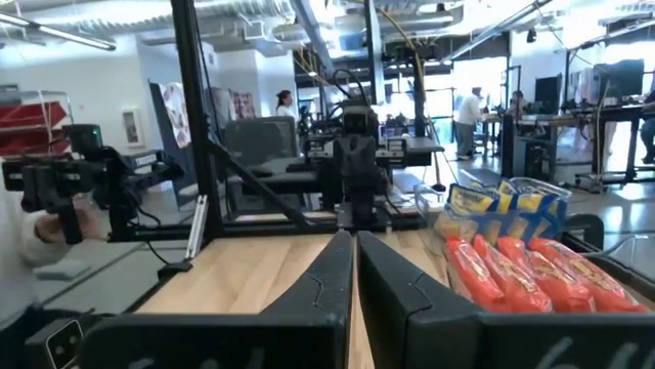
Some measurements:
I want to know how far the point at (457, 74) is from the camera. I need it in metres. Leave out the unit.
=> 5.06
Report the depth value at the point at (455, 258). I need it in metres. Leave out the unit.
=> 0.35
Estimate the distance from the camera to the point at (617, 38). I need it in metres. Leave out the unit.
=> 4.29
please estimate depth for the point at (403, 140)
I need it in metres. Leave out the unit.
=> 0.61
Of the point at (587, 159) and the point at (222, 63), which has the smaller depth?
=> point at (587, 159)
